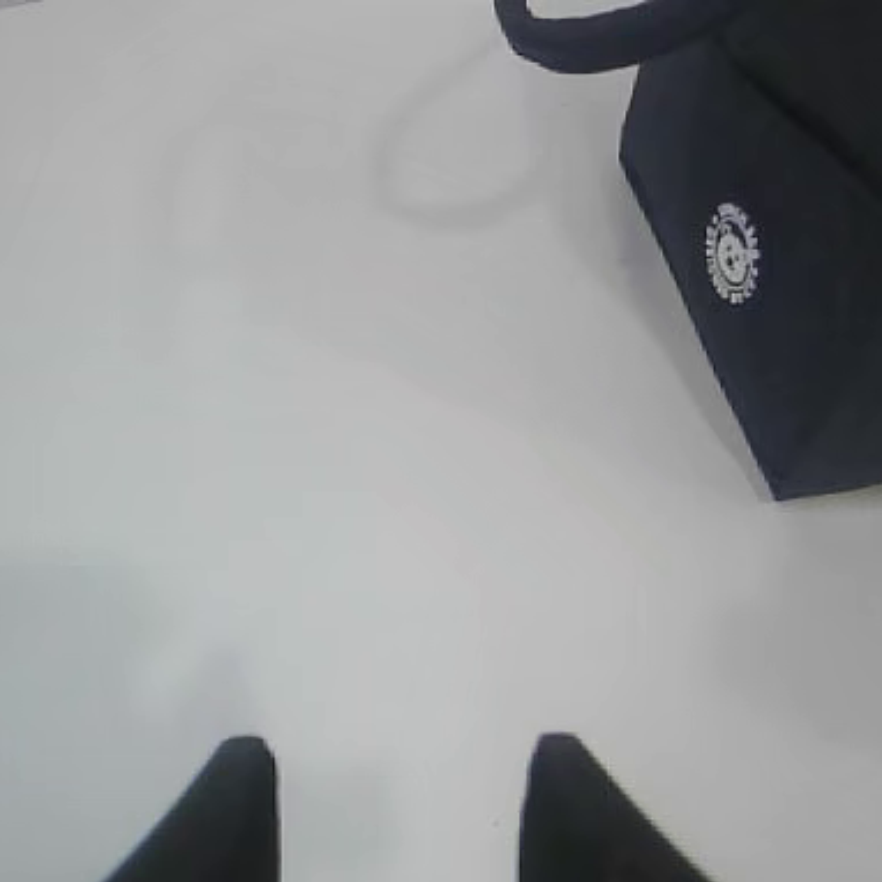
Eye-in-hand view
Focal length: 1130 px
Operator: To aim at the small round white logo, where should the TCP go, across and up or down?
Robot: Approximately 111 mm to the right and 25 mm up.
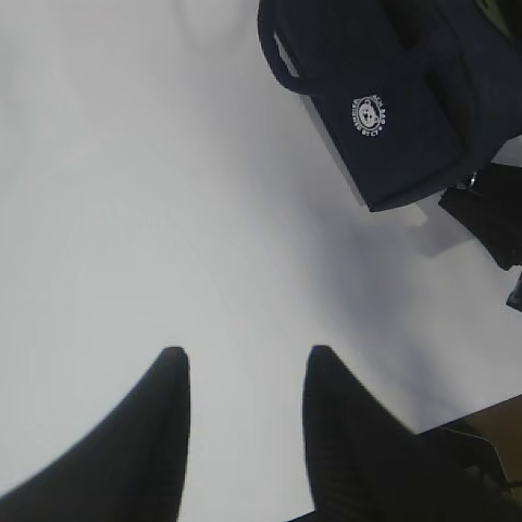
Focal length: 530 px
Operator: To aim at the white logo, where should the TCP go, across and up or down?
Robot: Approximately 94 mm to the right and 24 mm up.
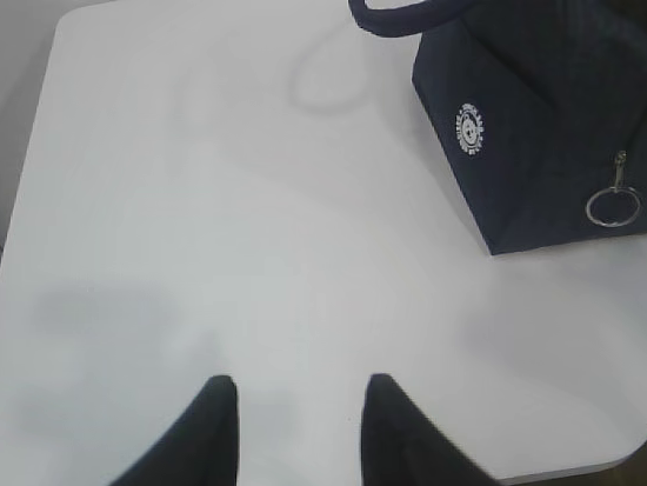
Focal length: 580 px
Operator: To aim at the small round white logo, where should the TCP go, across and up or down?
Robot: Approximately 111 mm to the right and 25 mm up.
